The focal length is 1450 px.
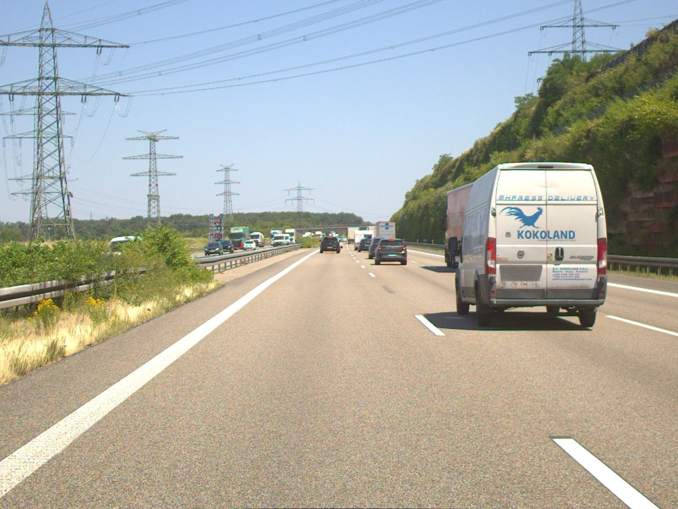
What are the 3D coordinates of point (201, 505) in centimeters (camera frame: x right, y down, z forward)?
(-77, 139, 809)

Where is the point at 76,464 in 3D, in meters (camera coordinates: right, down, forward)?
(-1.71, 1.36, 9.49)

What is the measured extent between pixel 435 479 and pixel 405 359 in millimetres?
8943

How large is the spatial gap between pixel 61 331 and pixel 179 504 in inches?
495

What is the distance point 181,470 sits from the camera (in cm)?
937

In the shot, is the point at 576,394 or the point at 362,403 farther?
the point at 576,394

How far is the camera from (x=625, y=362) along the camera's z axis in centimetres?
1770

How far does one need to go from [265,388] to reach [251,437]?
138 inches

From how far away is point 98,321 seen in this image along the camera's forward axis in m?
22.2

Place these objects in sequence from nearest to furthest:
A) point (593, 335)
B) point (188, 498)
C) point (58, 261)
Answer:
point (188, 498) < point (593, 335) < point (58, 261)

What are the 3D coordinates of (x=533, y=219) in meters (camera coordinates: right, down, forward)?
(3.01, -0.54, 22.47)

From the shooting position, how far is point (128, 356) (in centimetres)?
1779

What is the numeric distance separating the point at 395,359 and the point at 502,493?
369 inches

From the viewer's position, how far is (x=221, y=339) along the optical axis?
20819 millimetres

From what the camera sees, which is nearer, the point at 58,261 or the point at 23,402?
the point at 23,402

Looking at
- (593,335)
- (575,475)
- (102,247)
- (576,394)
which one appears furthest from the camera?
(102,247)

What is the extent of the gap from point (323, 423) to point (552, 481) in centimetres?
304

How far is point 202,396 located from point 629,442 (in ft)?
15.0

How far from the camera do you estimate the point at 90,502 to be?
320 inches

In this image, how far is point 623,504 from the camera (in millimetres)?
8299

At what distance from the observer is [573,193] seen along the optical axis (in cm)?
2251

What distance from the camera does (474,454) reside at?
33.4ft

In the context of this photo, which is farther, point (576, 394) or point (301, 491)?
point (576, 394)
